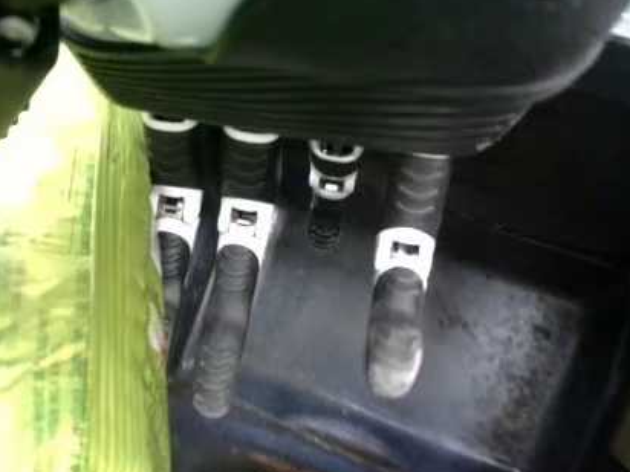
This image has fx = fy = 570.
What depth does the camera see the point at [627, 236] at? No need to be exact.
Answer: ~0.29 metres
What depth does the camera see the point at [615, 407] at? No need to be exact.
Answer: ~0.30 metres
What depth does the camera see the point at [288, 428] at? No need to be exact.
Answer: ~0.40 metres
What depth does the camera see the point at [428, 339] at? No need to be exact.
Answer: ~0.40 metres
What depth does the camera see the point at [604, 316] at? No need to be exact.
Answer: ~0.35 metres
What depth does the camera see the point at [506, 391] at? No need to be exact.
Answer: ~0.38 metres
